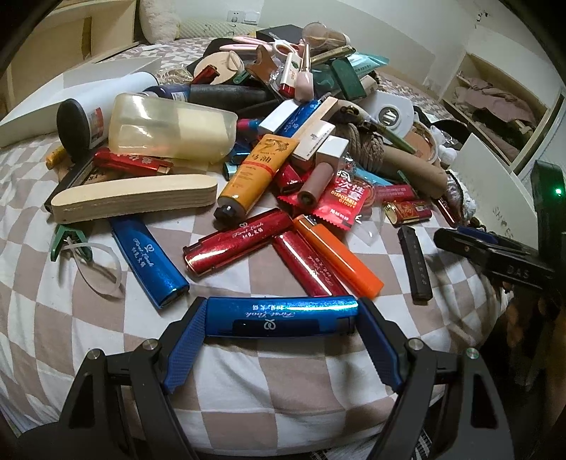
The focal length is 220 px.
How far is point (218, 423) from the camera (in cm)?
8.0
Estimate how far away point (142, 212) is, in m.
0.134
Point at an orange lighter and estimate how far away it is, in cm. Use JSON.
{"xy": [338, 257], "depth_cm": 14.5}
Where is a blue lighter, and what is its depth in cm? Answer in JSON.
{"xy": [281, 316], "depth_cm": 10.2}
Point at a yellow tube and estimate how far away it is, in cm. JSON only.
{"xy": [256, 175], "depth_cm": 15.6}
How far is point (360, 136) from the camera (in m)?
0.215
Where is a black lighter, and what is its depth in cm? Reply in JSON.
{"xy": [416, 264], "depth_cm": 15.9}
